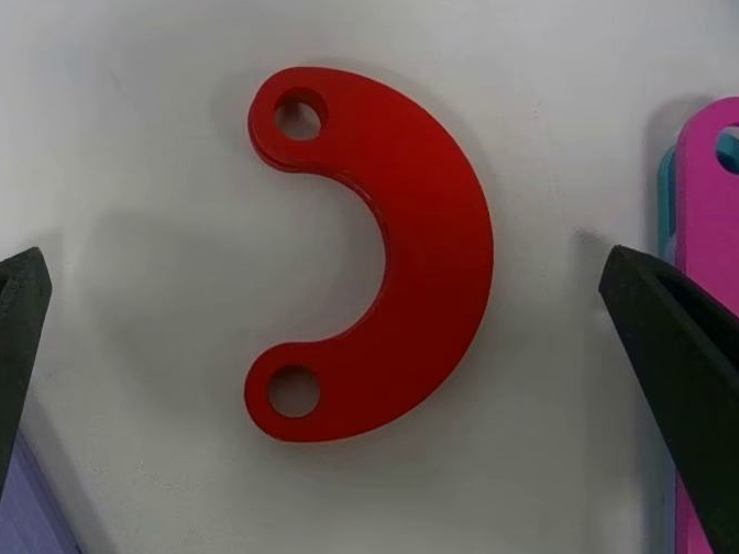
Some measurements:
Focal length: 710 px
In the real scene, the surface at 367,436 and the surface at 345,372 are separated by 14 mm, point to point.
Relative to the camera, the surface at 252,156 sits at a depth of 136 mm.
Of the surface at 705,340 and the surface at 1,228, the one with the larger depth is the surface at 1,228.
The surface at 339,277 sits 135 mm from the camera.
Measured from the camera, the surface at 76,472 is 126 mm away.
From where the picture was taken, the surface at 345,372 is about 128 mm away.
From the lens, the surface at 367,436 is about 133 mm away.
